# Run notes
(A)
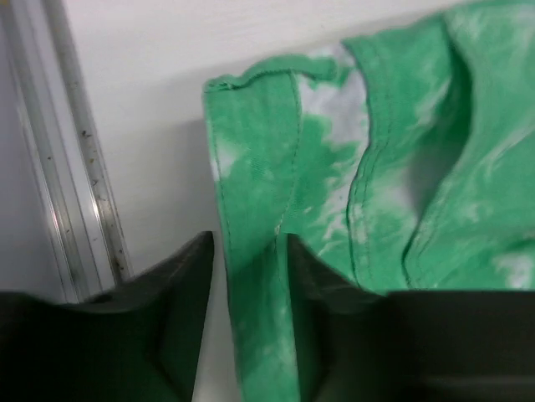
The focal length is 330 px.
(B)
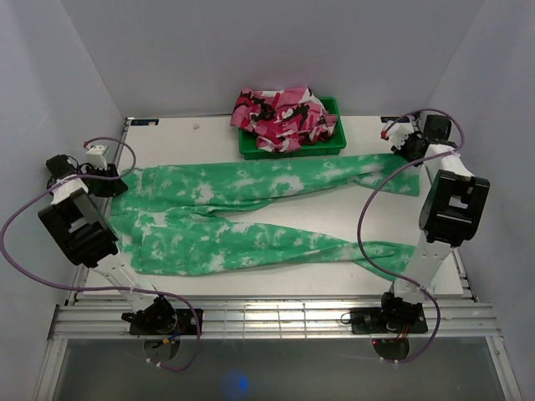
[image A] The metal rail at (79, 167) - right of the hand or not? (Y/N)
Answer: N
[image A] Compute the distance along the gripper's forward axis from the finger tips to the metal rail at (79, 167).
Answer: 62 millimeters
